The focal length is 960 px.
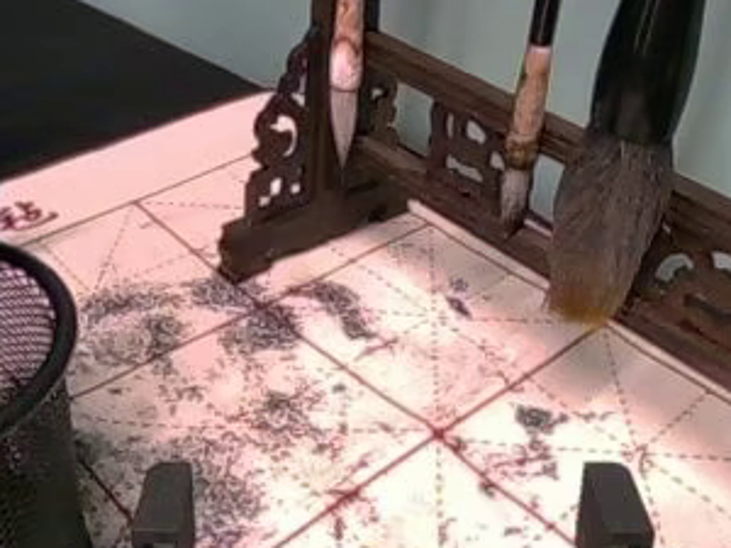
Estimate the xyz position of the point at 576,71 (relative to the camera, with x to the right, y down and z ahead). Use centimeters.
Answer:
(9.5, -9.2, 43.0)

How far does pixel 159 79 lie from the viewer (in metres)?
0.570

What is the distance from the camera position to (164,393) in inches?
14.07

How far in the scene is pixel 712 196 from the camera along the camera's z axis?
0.287 metres

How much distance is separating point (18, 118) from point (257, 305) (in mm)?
212

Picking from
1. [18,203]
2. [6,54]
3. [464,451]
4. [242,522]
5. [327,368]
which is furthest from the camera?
[6,54]

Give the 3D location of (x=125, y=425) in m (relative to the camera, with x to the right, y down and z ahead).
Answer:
(-0.085, 0.053, 0.344)

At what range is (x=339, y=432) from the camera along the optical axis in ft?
1.137

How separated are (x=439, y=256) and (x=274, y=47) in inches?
7.84

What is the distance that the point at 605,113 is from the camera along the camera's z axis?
268mm

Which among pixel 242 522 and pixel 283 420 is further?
pixel 283 420

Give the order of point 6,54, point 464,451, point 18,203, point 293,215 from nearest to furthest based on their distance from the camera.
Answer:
1. point 464,451
2. point 293,215
3. point 18,203
4. point 6,54

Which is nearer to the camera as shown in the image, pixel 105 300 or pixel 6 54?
pixel 105 300

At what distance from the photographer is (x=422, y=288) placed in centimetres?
41.8

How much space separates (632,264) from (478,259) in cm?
15.1

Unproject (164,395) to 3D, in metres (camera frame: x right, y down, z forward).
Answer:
(-0.074, 0.044, 0.356)

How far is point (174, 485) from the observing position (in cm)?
15.6

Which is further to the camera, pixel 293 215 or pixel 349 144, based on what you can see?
pixel 293 215

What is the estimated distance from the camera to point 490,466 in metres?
0.339

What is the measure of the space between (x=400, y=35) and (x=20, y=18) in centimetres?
29.7

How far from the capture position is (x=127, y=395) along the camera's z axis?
35.5cm

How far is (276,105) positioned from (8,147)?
186 millimetres

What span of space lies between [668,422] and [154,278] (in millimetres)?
215
